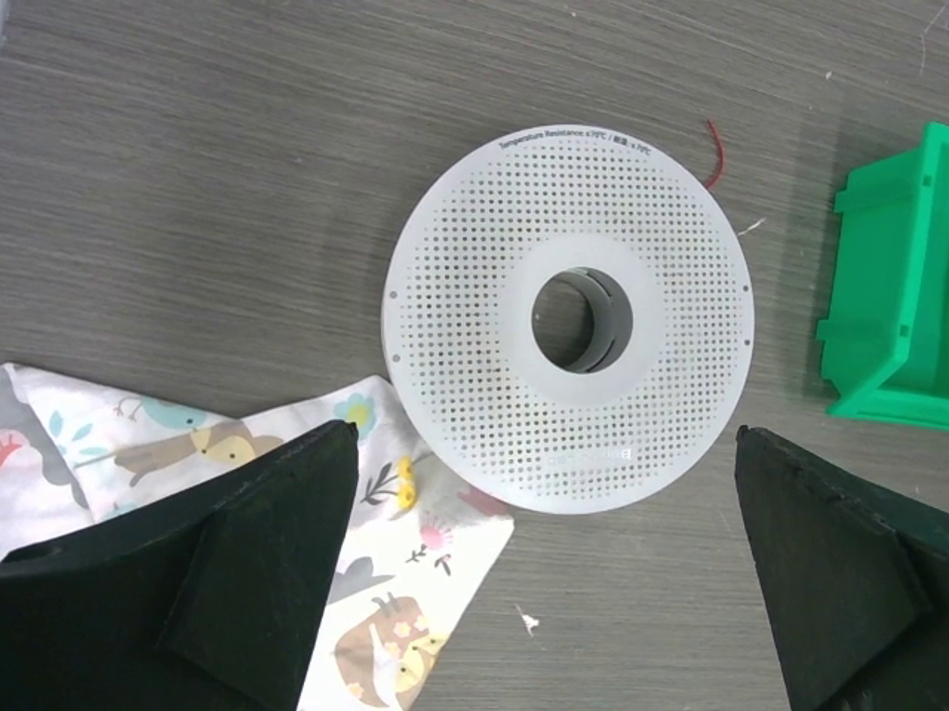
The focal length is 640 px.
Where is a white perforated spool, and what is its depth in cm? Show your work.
Location: (567, 200)
Edges: (567, 126), (567, 511)
Apparent size = 511 - 126 = 385 px
Physical size: about 19.5 cm
Depth = focal length * physical size / apparent size = 640 * 19.5 / 385 = 32.4 cm
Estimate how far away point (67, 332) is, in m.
0.323
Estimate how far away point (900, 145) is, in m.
0.457
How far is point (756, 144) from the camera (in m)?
0.425
